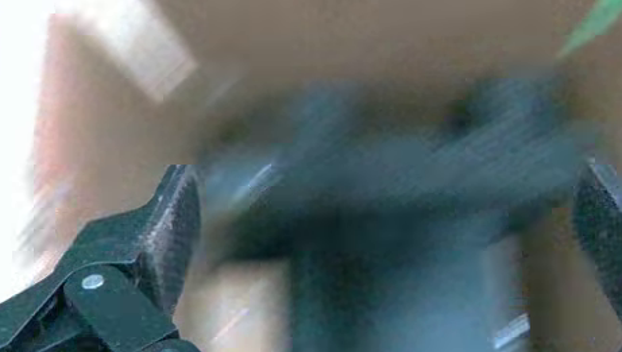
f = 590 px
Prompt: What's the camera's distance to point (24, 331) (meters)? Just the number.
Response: 0.102

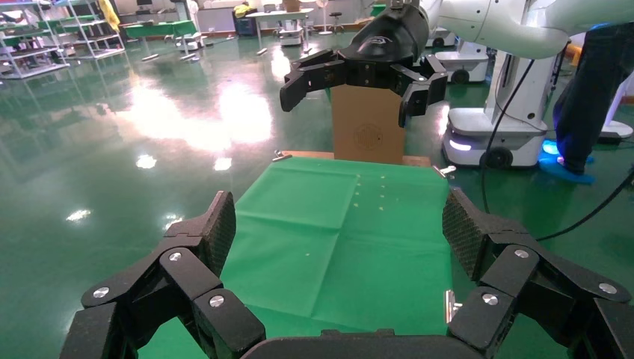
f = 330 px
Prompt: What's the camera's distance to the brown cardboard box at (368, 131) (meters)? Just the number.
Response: 1.863

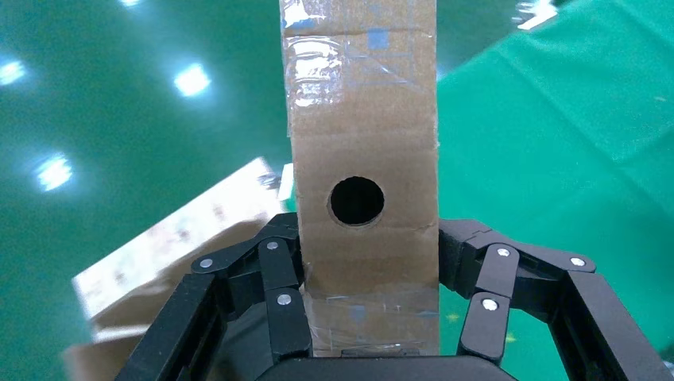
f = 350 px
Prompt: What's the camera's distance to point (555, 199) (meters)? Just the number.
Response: 0.610

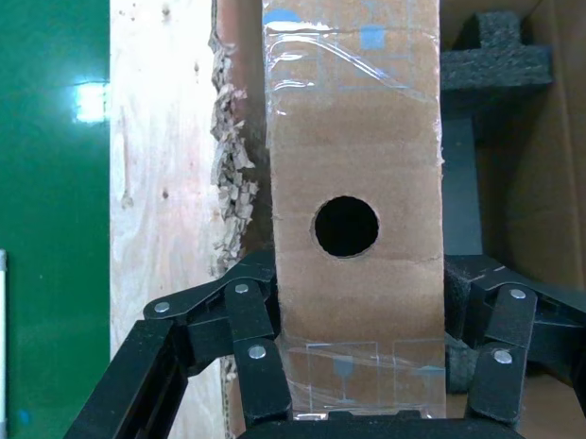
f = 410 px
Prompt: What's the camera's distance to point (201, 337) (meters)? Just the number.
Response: 0.117

